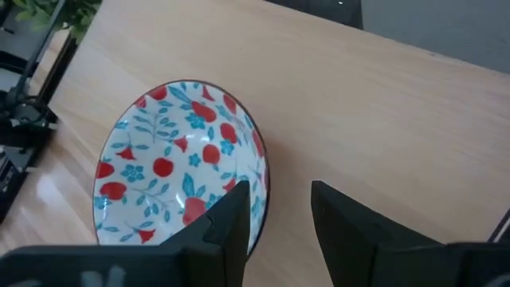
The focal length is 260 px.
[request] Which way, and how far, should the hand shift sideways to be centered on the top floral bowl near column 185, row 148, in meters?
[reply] Maybe 0.056 meters to the left.
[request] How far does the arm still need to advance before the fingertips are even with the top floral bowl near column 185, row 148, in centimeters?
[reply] It's 5.7 centimeters.
